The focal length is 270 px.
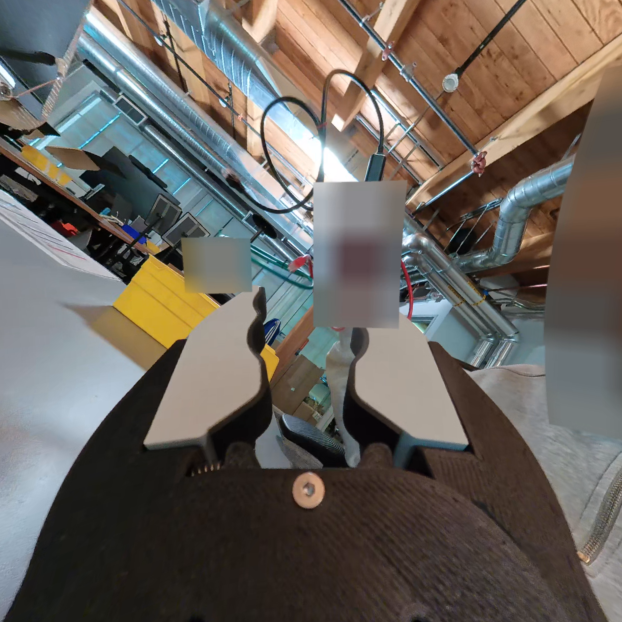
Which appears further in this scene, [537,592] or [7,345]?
[7,345]

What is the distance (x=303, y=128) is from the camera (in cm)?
260.8

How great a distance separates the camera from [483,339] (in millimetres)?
3194

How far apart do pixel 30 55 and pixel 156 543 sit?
16.67 inches

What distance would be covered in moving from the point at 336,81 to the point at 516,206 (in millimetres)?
2387

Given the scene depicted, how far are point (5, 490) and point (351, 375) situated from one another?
0.523ft

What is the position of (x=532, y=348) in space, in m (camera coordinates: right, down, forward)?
(2.355, 0.397, 2.824)

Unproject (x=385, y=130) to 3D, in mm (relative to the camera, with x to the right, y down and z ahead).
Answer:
(864, -2054, 3031)

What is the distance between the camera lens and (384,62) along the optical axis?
2359 millimetres

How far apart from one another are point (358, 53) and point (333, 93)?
0.568 m

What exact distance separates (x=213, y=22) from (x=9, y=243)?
10.450ft

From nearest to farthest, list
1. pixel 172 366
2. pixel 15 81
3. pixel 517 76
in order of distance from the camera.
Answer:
pixel 172 366
pixel 15 81
pixel 517 76

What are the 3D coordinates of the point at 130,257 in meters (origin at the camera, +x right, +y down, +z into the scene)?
(-2.142, -0.639, 3.217)

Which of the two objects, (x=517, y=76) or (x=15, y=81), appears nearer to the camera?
(x=15, y=81)

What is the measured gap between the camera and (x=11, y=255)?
1.097 feet

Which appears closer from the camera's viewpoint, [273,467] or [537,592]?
[537,592]

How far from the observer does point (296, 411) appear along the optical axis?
446.0cm

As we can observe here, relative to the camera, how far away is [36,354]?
0.207m

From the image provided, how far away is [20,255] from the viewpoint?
35.5 cm

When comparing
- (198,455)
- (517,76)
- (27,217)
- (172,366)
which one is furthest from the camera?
(517,76)

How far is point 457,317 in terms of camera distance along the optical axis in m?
3.346

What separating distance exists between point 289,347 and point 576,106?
293.6cm

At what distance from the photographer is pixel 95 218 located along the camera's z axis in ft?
8.584
